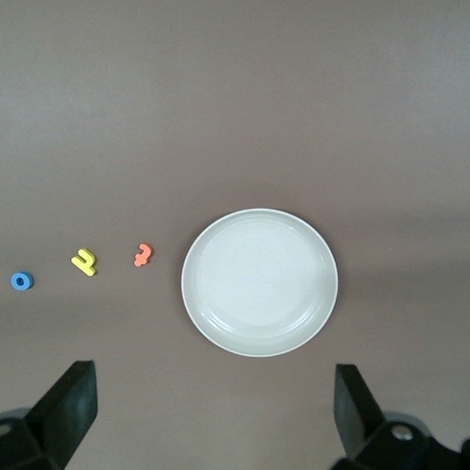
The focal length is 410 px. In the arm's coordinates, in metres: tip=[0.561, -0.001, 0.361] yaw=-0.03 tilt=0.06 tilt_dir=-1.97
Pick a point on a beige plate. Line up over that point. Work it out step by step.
Beige plate: pixel (258, 282)
Where the gripper would land: (240, 224)
Offset right in the image: about 0.022 m
Offset up in the image: about -0.079 m
Image right, in the arm's axes = (cos(yaw), sin(yaw)) = (cos(-0.03), sin(-0.03)) = (1.000, -0.030)
Image up, in the arm's axes = (-sin(yaw), cos(yaw)) = (0.030, 1.000)
Move = offset right * image right + offset up * image up = 0.022 * (1.000, -0.030) + (-0.079) * (0.030, 1.000) = (0.020, -0.080) m
Goal = tip + move = (0.561, -0.001) + (0.020, -0.080) = (0.581, -0.081) m
Length of the move = sqrt(0.020^2 + (-0.080)^2) = 0.082 m
Lined up before the move (within 0.02 m)? 0.082 >= 0.02, so no
